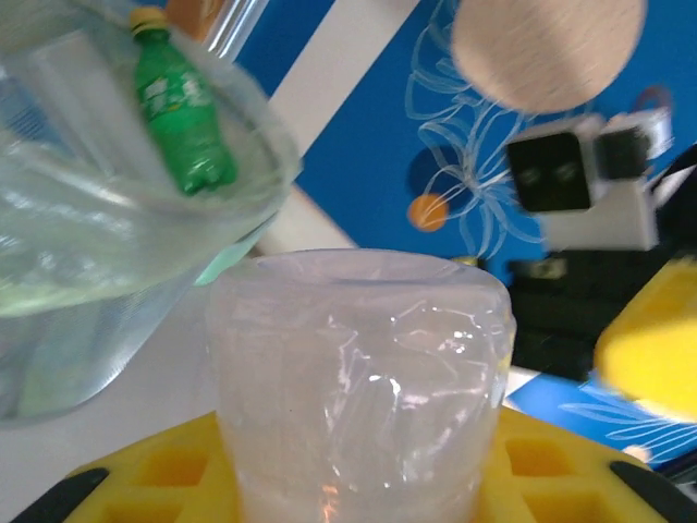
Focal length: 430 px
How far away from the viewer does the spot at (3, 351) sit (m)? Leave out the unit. 0.289
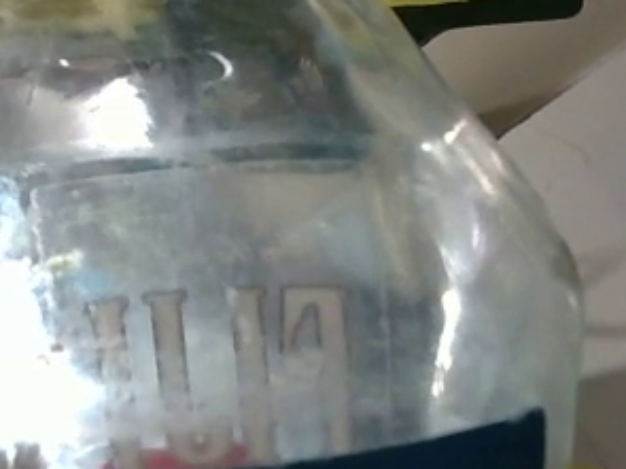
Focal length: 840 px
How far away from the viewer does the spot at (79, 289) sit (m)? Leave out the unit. 0.045
